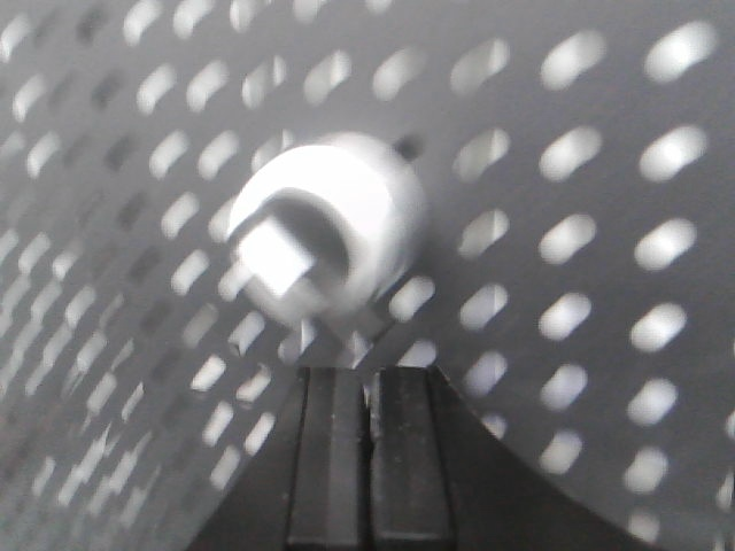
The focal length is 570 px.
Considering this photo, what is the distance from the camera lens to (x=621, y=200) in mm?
121

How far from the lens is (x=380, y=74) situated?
0.412 feet

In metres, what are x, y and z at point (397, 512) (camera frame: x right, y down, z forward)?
(0.004, 0.032, 0.072)

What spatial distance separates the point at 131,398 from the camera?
0.626 ft

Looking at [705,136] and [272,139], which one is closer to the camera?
[705,136]

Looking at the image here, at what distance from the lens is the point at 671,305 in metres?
0.124

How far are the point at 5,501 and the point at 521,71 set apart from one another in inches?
10.47

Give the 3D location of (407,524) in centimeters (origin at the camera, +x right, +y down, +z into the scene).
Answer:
(0.5, 3.3, 7.0)

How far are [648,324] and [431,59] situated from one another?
0.246 feet

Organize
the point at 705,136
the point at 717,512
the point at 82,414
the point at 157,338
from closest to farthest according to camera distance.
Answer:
the point at 705,136
the point at 717,512
the point at 157,338
the point at 82,414

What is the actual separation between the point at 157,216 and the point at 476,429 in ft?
0.379

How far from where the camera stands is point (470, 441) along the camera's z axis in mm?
85

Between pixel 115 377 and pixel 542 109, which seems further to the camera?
pixel 115 377

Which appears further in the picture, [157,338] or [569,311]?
[157,338]

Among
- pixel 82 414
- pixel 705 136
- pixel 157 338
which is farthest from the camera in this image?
pixel 82 414

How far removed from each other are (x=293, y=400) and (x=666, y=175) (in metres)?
0.086

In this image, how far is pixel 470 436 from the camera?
0.284 feet

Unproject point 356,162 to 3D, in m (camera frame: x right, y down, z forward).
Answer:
(-0.003, -0.024, 0.144)

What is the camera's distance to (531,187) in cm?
12.8

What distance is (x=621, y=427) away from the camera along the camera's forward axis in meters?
0.133

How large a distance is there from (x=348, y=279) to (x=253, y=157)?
52mm

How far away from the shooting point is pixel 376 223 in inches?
5.31

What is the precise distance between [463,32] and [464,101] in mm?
14
